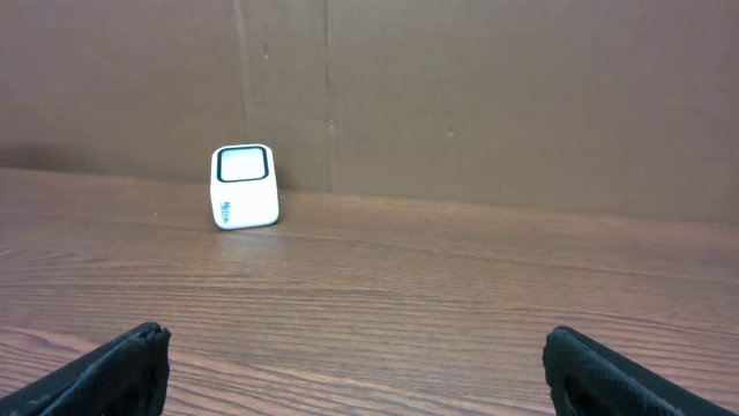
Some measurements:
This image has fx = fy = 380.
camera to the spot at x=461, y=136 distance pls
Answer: About 22.9 inches
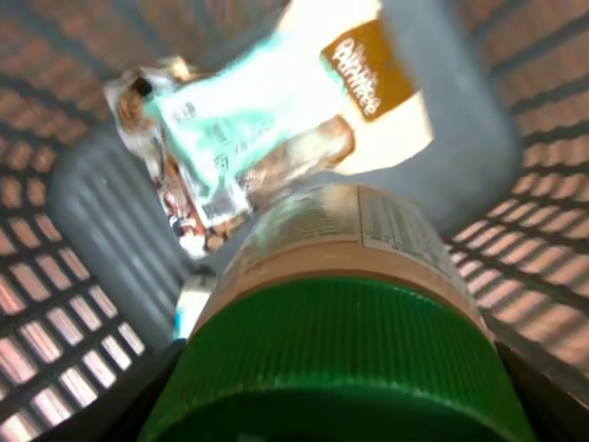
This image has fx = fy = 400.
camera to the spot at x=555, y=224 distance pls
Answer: About 9.9 inches
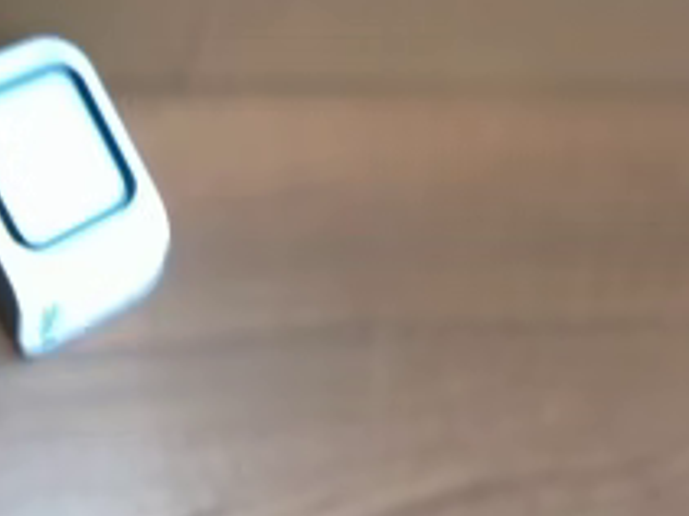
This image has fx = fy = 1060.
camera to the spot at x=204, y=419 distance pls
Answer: About 21.3 inches
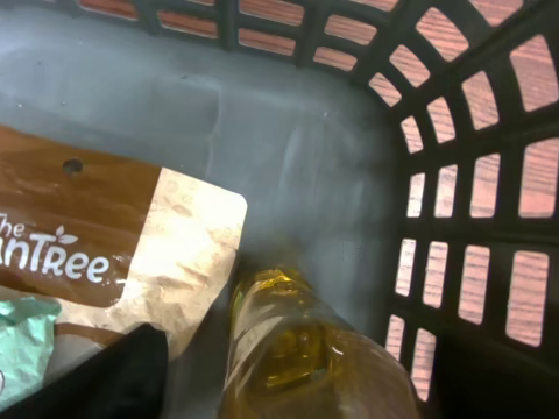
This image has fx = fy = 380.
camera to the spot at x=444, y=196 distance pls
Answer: About 6.0 inches
